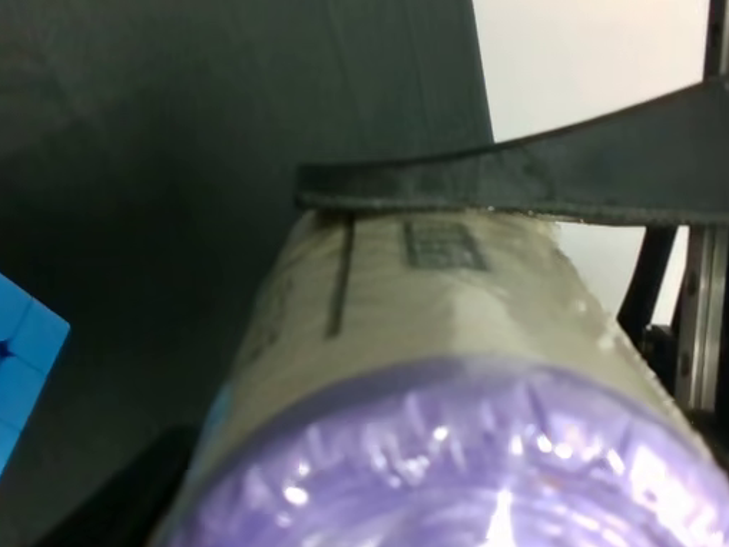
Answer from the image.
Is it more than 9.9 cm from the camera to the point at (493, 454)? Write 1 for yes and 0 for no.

0

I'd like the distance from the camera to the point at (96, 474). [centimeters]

35.1

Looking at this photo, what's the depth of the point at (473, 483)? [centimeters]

7.4

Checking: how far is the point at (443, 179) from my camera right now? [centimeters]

13.7

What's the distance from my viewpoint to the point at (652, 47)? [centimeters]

55.3

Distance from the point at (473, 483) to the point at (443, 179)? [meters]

0.072

